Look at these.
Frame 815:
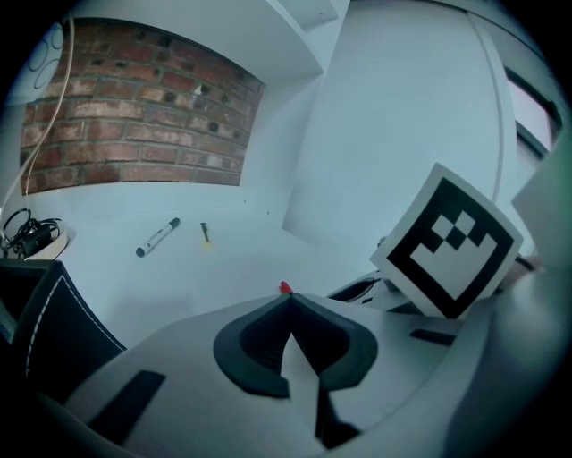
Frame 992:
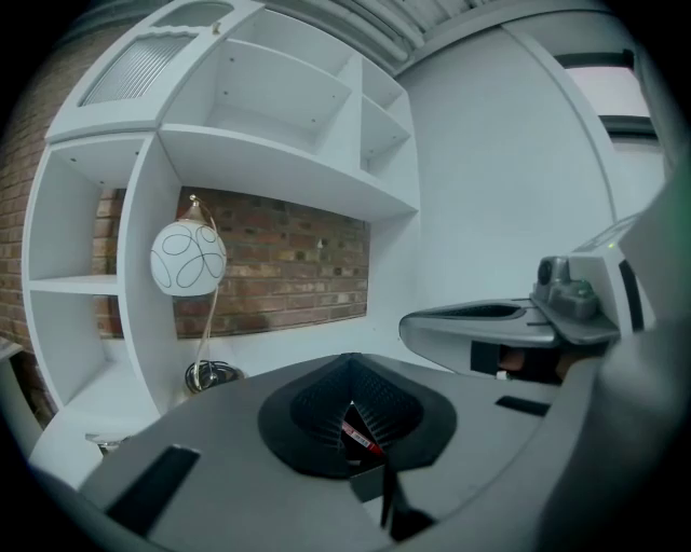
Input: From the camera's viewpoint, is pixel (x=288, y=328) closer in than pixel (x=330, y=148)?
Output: no
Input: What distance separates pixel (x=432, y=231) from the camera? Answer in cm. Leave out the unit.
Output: 52.3
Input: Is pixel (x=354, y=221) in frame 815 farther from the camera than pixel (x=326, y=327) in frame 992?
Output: no
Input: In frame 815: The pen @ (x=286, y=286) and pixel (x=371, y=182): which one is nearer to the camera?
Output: pen @ (x=286, y=286)
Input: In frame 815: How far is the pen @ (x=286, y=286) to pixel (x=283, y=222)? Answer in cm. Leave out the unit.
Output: 26.5
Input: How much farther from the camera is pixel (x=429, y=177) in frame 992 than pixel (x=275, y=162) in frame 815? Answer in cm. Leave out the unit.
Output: 13.8
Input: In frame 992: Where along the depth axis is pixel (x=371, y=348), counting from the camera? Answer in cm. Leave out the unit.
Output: 58.1
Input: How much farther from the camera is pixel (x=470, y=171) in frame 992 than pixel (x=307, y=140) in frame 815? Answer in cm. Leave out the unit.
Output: 9.9
